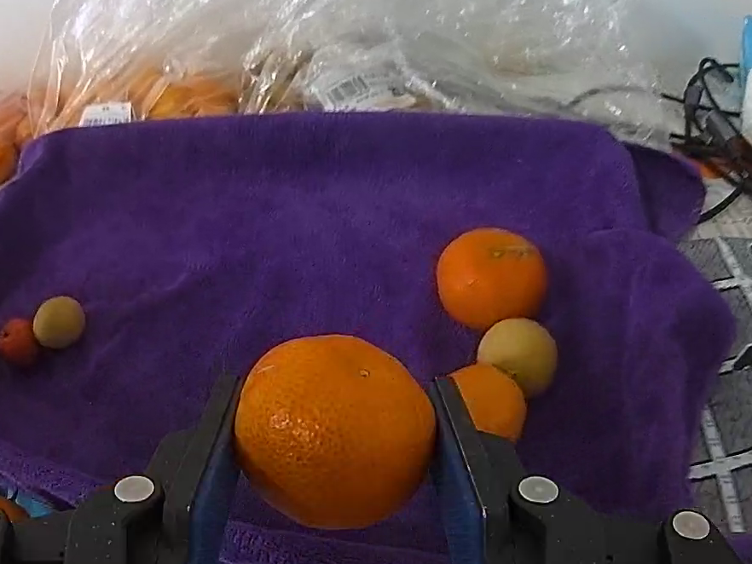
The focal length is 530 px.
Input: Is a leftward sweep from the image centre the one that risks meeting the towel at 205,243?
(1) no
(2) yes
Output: 2
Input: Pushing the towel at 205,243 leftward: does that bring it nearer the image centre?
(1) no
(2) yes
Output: 1
